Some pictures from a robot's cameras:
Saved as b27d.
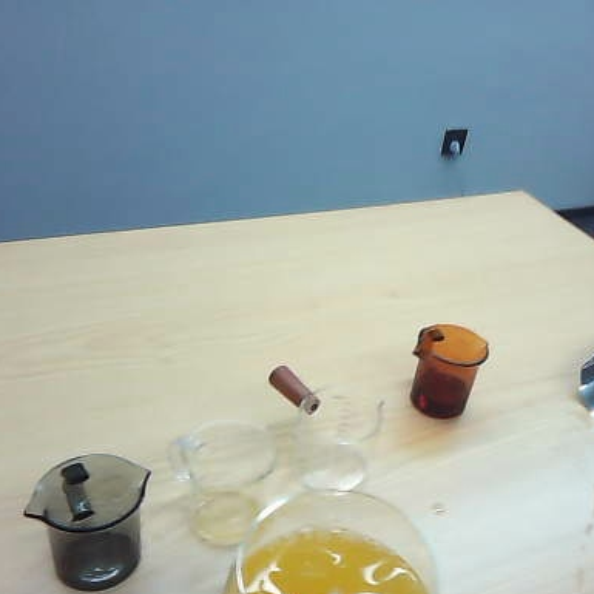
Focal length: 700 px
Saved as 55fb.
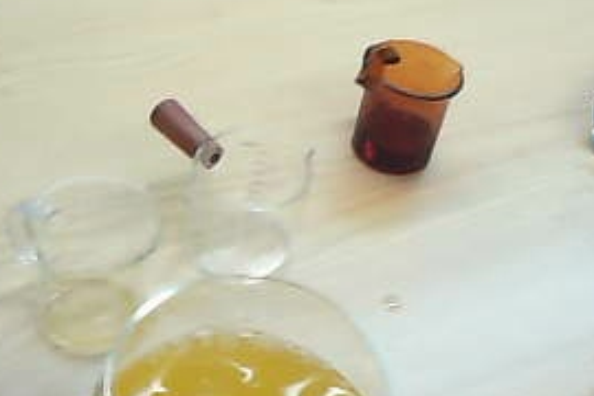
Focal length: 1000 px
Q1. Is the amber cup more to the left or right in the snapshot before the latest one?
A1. Right

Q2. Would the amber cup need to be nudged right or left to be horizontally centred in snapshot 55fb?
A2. Left

